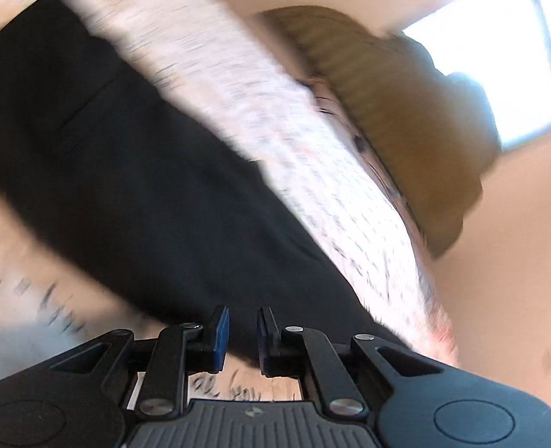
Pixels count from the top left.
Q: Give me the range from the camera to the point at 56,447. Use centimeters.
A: Looks like 3.9 cm.
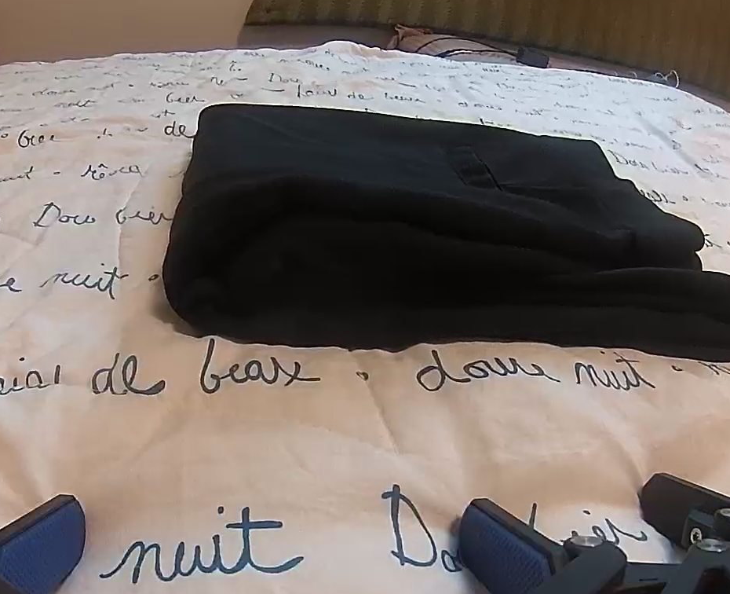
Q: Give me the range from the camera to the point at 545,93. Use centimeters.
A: Looks like 67.1 cm.
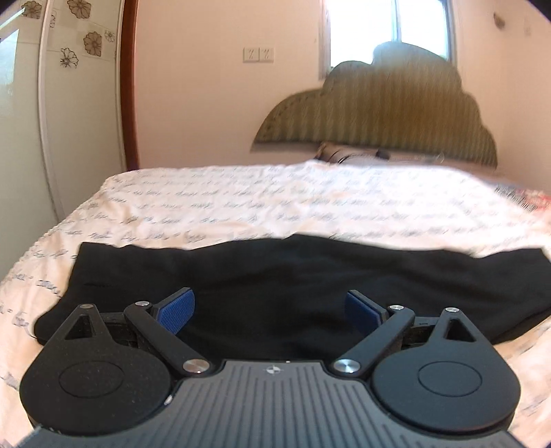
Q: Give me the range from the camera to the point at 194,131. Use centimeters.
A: Looks like 139.2 cm.
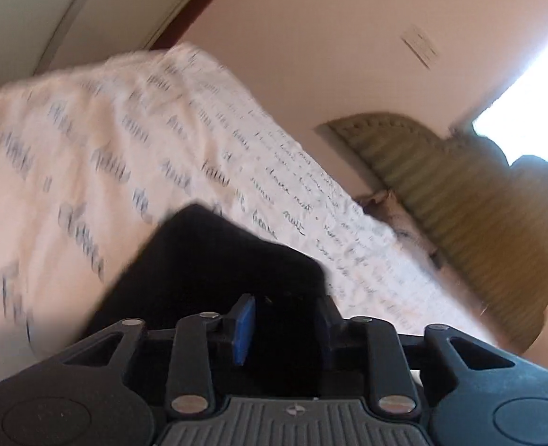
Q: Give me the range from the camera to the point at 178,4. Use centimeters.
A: Looks like 114.9 cm.
